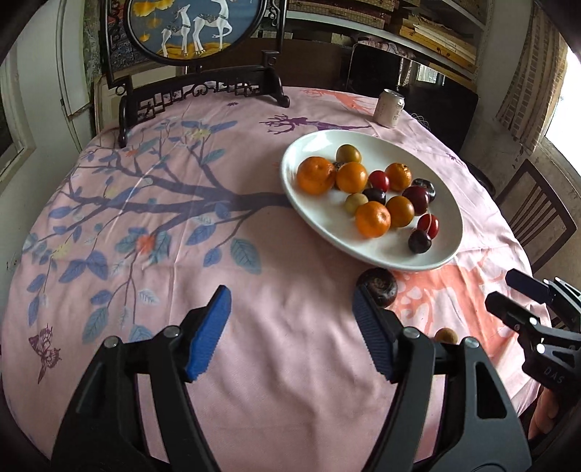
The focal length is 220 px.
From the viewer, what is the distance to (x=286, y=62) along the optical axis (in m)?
0.913

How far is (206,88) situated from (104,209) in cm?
35.0

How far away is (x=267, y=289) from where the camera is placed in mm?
191

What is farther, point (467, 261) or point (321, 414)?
point (467, 261)

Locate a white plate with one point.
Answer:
(297, 198)

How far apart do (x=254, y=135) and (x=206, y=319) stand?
32.4cm

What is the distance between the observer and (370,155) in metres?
0.333

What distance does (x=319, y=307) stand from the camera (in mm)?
186

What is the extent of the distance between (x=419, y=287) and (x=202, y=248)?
23.0 centimetres

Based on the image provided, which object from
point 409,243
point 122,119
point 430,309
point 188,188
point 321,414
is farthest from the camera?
point 122,119

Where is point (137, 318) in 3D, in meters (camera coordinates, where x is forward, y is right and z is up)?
(0.152, -0.135, -0.078)

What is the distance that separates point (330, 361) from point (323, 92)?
689 mm

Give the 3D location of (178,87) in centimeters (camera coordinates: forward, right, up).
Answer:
(36.3, -24.2, 30.8)

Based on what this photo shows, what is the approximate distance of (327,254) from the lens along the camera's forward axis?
221 millimetres

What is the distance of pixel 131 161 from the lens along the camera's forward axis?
0.294 metres

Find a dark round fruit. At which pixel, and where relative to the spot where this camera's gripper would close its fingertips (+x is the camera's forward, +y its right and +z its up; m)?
(377,287), offset (0.054, 0.078, -0.016)

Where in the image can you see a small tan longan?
(445, 335)

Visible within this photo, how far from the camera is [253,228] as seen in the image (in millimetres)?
230

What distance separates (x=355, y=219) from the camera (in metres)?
0.226

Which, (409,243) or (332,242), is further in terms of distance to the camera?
(409,243)
